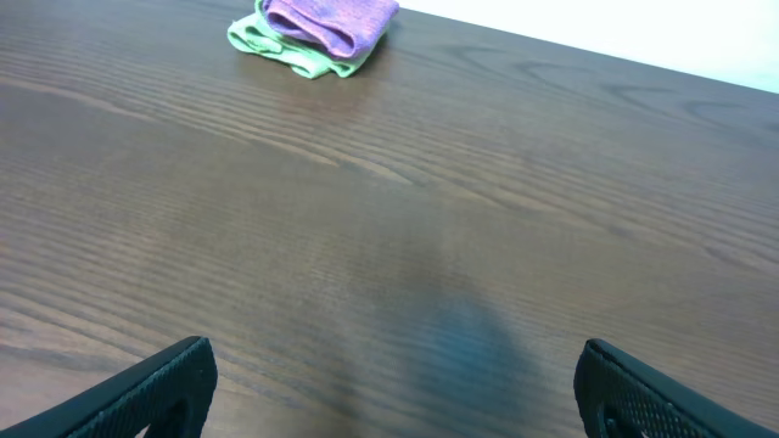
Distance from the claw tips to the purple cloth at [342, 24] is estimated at 0.355 m.
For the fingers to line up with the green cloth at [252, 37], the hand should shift 0.140 m left.
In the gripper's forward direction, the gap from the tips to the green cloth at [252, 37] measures 0.364 m.
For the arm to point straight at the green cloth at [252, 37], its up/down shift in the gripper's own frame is 0.063 m up.
